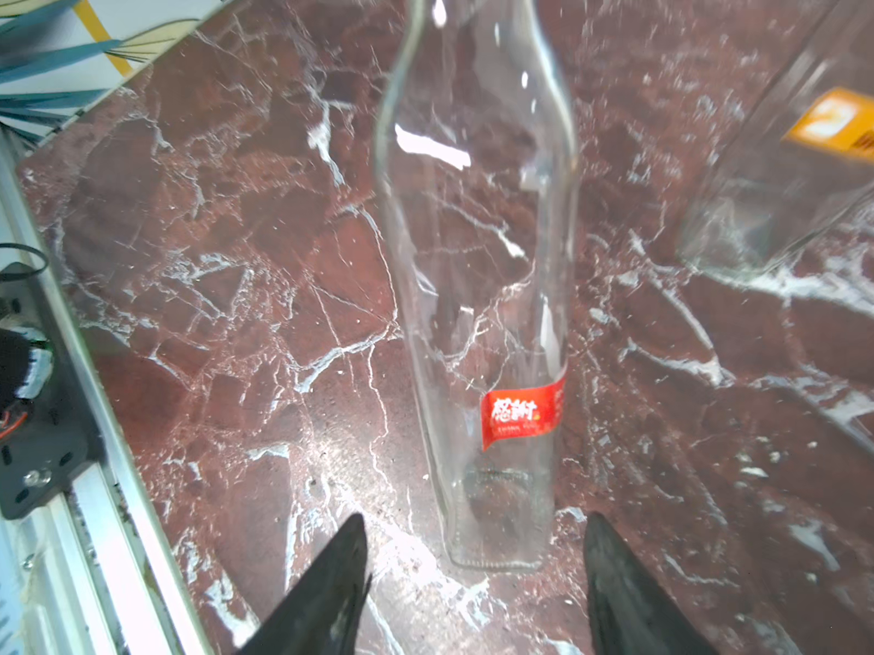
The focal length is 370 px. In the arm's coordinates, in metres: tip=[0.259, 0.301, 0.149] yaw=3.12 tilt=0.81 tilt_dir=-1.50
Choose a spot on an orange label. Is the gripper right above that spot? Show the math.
Orange label: at (859, 126)
Going straight down, the gripper lands at: (498, 491)
Offset right in the image ≈ 0.134 m
Offset up in the image ≈ 0.120 m
Image right, in the arm's axes = (cos(yaw), sin(yaw)) = (cos(3.12), sin(3.12)) = (-1.000, 0.022)
Image up, in the arm's axes = (-sin(yaw), cos(yaw)) = (-0.022, -1.000)
Move = offset right * image right + offset up * image up = 0.134 * (-1.000, 0.022) + 0.120 * (-0.022, -1.000) = (-0.137, -0.117) m
Goal = tip + move = (0.259, 0.301) + (-0.137, -0.117) = (0.122, 0.184) m
Length of the move = sqrt((-0.137)^2 + (-0.117)^2) = 0.180 m
Lined up (within 0.02 m)? 0.180 >= 0.02, so no
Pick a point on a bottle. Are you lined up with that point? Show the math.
Bottle: at (801, 146)
Going straight down, the gripper lands at: (498, 491)
Offset right in the image ≈ 0.126 m
Offset up in the image ≈ 0.126 m
Image right, in the arm's axes = (cos(yaw), sin(yaw)) = (cos(3.12), sin(3.12)) = (-1.000, 0.022)
Image up, in the arm's axes = (-sin(yaw), cos(yaw)) = (-0.022, -1.000)
Move = offset right * image right + offset up * image up = 0.126 * (-1.000, 0.022) + 0.126 * (-0.022, -1.000) = (-0.129, -0.123) m
Goal = tip + move = (0.259, 0.301) + (-0.129, -0.123) = (0.130, 0.178) m
Length of the move = sqrt((-0.129)^2 + (-0.123)^2) = 0.178 m
Lined up (within 0.02 m)? 0.178 >= 0.02, so no
